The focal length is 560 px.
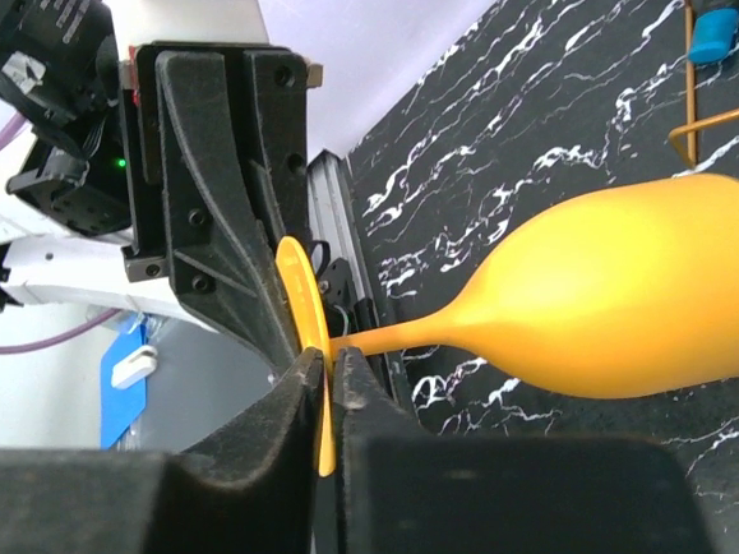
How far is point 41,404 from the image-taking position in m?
2.240

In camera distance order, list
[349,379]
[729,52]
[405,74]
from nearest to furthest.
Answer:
[349,379] → [729,52] → [405,74]

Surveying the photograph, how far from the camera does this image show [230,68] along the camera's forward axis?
0.664 ft

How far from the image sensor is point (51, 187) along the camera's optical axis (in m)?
0.315

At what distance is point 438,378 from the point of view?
47.4cm

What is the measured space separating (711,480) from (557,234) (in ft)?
0.705

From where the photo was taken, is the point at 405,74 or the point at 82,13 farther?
the point at 405,74

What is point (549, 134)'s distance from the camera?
0.492 metres

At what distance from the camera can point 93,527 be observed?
3.0 centimetres

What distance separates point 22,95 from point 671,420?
39.0 cm

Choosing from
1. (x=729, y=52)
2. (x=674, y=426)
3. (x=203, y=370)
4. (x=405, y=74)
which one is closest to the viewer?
(x=674, y=426)

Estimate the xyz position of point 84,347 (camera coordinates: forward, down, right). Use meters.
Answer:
(2.512, 0.328, -1.319)

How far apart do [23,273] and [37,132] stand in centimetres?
24.7

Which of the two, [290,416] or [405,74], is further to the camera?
[405,74]

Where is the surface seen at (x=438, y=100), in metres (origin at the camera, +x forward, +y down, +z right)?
(0.634, -0.200, 0.078)

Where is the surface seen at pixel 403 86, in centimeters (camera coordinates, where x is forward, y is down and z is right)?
(69.4, -23.7, 4.2)

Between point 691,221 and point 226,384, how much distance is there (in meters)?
0.642

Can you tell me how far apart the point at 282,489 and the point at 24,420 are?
2555 millimetres

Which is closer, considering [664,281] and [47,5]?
[664,281]

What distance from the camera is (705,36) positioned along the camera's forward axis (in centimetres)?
40.1

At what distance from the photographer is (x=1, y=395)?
2.152 m

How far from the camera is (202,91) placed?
0.629ft

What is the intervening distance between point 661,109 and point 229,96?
35.2cm
